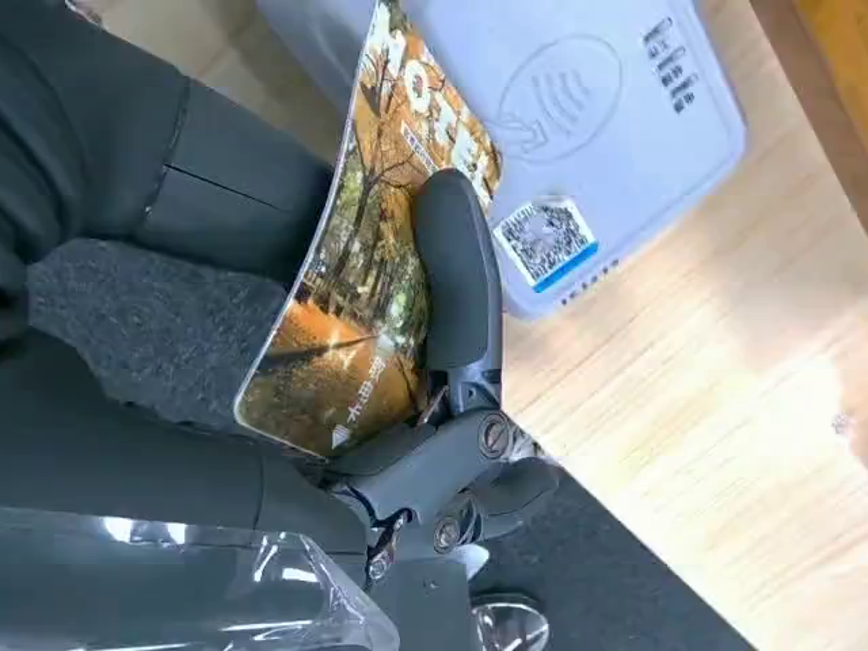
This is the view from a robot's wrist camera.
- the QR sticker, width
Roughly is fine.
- Approximately 2cm.
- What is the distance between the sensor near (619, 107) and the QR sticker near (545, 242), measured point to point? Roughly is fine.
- Close to 4cm.
